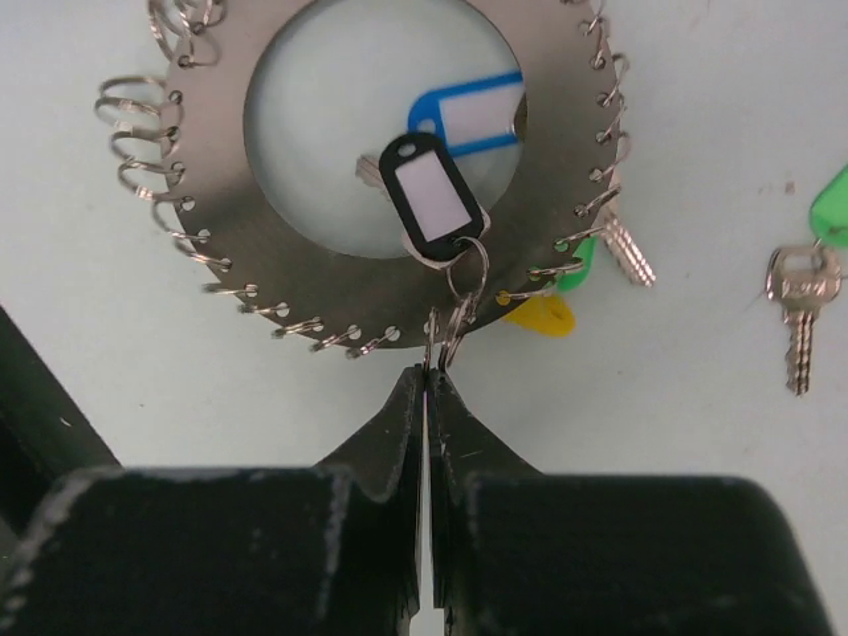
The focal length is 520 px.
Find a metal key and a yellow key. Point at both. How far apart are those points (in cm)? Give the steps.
Metal key: at (802, 290), depth ≈ 18.2 cm
Yellow key: at (546, 314), depth ≈ 17.7 cm
Difference across the image ≈ 9.3 cm
Depth difference = 18.2 - 17.7 = 0.5 cm
Straight-line distance = √(difference across the image² + depth difference²) = √(9.3² + 0.5²) = 9.3 cm
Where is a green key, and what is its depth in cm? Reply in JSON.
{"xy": [828, 217], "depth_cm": 17.9}
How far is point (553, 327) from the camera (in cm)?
17.7
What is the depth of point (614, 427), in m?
0.185
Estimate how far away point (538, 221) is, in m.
0.170
